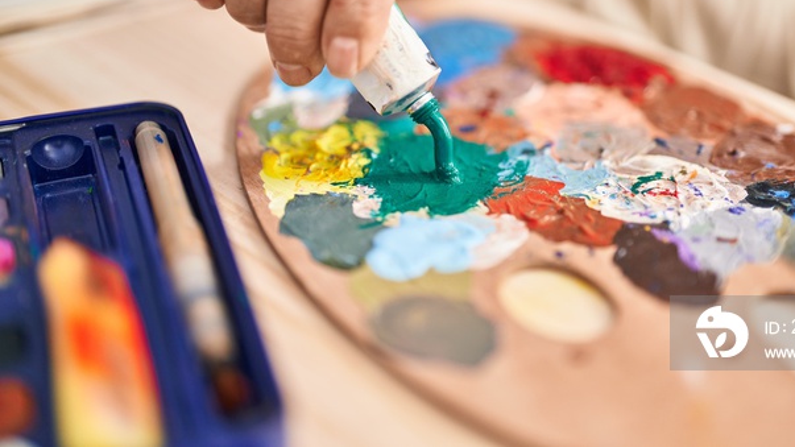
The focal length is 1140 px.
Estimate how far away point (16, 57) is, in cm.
38.7
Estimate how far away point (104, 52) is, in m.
0.40
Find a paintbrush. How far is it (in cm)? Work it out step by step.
Position in the image: (190, 264)
Edge pixels: (145, 121), (235, 406)
Apparent size = sqrt((235 - 145)^2 + (406 - 121)^2) = 299 px
Actual size: about 7.5 cm
Depth = focal length * actual size / apparent size = 1140 * 7.5 / 299 = 28.6 cm
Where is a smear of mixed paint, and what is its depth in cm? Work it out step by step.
Position in the image: (662, 191)
Edge pixels: (588, 194), (742, 189)
Apparent size = sqrt((742 - 588)^2 + (194 - 189)^2) = 154 px
Actual size: about 4.6 cm
Depth = focal length * actual size / apparent size = 1140 * 4.6 / 154 = 34.1 cm
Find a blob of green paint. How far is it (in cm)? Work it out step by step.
Position in the image: (423, 185)
Edge pixels: (356, 181), (524, 176)
Apparent size = sqrt((524 - 356)^2 + (181 - 176)^2) = 168 px
Actual size: about 5.0 cm
Depth = focal length * actual size / apparent size = 1140 * 5.0 / 168 = 33.9 cm
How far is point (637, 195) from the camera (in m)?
0.33
